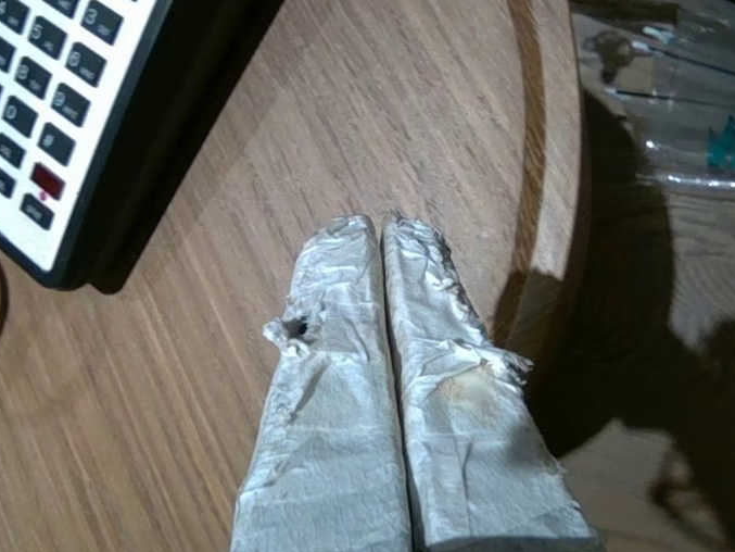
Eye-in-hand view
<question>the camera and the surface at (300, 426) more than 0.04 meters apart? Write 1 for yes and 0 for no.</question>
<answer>1</answer>
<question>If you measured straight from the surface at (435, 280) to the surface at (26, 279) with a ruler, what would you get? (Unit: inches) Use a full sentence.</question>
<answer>The surface at (26, 279) lies at a distance from the surface at (435, 280) of about 9.8 inches.</answer>
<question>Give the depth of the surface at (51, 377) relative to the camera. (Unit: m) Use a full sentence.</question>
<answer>The camera sees the surface at (51, 377) at a depth of 0.289 meters.</answer>
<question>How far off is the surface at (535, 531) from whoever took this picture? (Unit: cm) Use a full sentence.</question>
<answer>The surface at (535, 531) has a depth from the camera of 7.0 centimeters.</answer>
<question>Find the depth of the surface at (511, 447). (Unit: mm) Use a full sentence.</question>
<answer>The estimated depth of the surface at (511, 447) from the camera is 77 millimeters.</answer>
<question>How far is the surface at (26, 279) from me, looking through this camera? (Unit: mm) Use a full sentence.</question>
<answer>Seen from the camera, the surface at (26, 279) lies at a depth of 293 millimeters.</answer>
